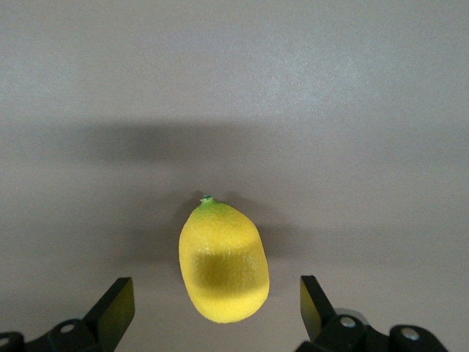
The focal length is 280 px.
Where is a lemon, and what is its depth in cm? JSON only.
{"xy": [222, 256], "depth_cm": 17.2}
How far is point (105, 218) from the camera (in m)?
0.22
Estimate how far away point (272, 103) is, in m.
0.20
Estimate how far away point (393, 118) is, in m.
0.20
